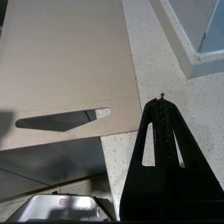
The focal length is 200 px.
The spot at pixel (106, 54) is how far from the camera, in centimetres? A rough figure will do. ~38 cm
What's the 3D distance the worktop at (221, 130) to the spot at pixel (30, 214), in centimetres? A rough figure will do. ~95 cm
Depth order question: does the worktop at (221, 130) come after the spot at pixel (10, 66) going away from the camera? nope
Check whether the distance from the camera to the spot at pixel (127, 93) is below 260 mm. nope
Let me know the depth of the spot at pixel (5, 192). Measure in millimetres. ~927 mm
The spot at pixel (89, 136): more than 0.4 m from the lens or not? nope
